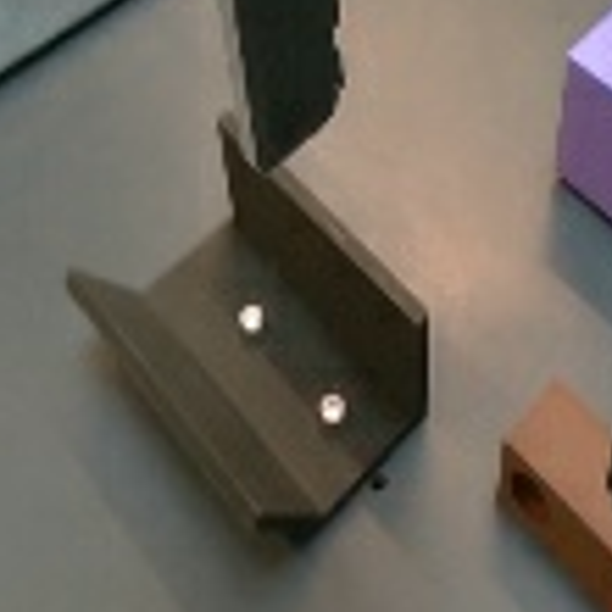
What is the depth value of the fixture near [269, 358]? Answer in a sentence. I'd say 36.9 cm.
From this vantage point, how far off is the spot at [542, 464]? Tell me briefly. About 30.2 cm from the camera.
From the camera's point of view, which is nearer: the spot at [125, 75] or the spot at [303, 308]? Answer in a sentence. The nearer one is the spot at [303, 308].
